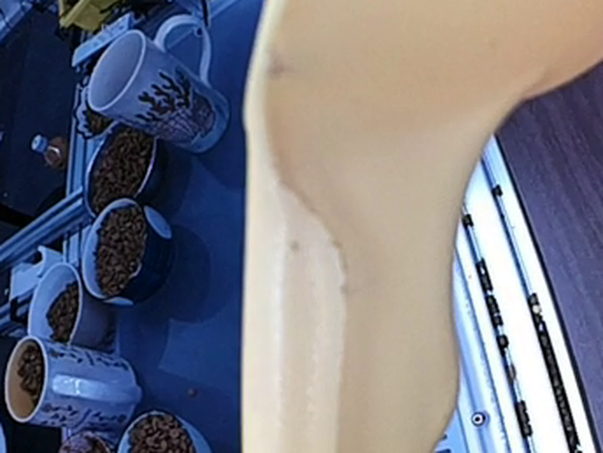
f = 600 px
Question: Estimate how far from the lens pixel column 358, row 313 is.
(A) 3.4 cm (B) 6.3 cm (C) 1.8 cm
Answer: (B)

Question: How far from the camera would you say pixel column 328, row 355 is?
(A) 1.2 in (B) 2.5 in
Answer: (B)

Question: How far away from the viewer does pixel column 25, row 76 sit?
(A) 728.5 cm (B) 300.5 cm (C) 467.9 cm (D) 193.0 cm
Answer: (B)

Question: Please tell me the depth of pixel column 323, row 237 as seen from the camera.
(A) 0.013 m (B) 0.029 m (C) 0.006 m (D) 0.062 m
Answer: (D)

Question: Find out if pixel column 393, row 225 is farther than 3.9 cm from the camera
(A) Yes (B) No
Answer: (A)

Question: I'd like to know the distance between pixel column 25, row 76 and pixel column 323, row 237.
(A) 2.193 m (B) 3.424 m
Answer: (B)

